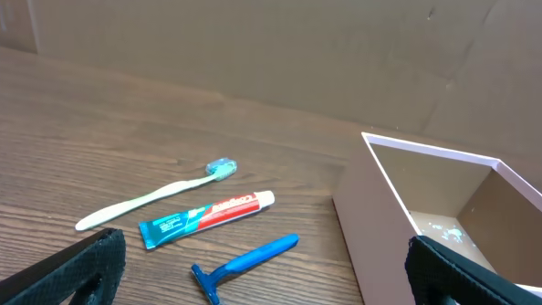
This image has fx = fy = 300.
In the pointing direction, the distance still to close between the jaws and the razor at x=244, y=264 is 118 mm.
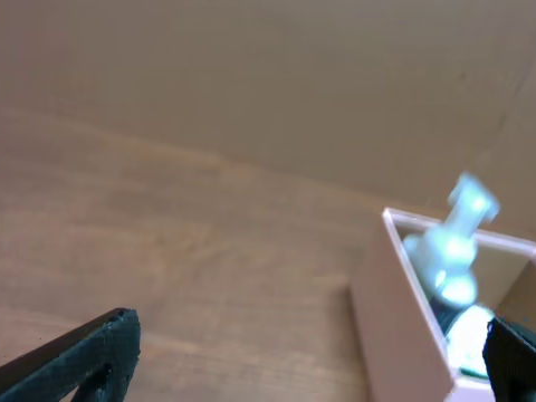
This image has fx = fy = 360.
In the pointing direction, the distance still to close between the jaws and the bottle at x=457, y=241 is 170 mm.
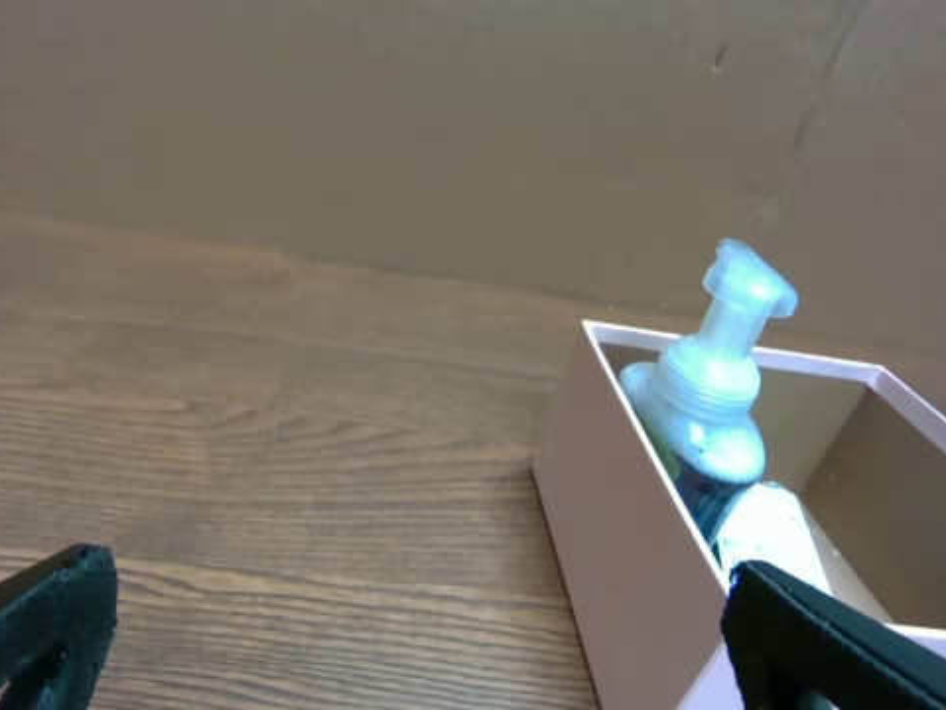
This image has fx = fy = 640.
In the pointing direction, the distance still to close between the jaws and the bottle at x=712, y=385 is 165 mm.
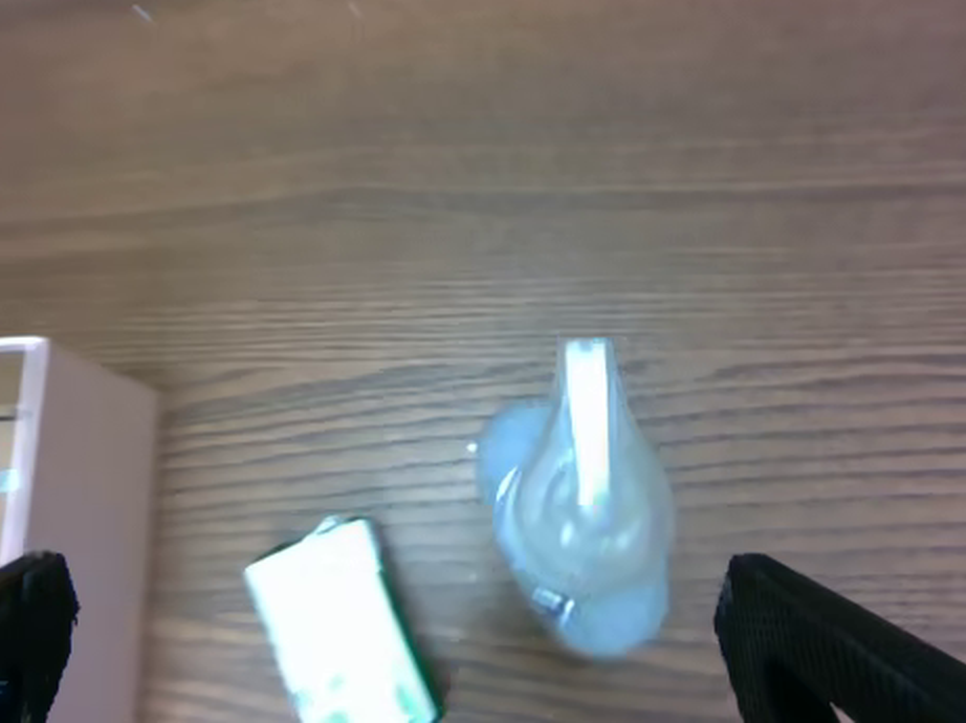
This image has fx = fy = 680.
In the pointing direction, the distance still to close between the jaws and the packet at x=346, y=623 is 135 mm.
